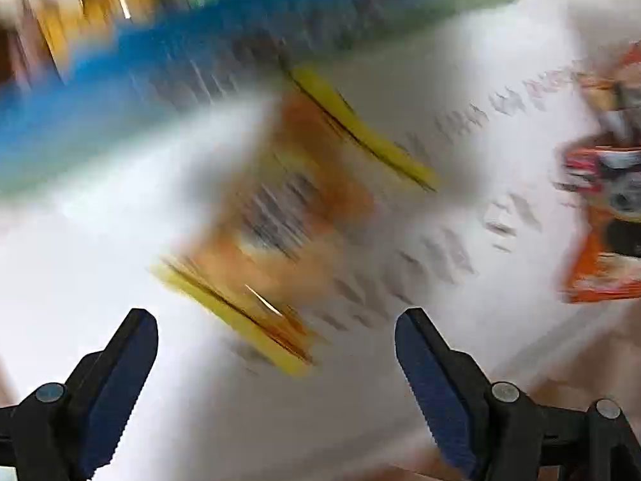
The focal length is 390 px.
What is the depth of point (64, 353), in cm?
20.3
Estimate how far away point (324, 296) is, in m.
0.20
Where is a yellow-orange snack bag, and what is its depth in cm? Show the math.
Position in the image: (323, 173)
Edges: (229, 324), (366, 127)
Size in pixels = √((366 - 229)² + (324 - 127)²) = 240 px
True size ≈ 12.7 cm
Depth = focal length · true size / size in pixels = 390 · 12.7 / 240 = 20.6 cm
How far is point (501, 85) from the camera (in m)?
0.20
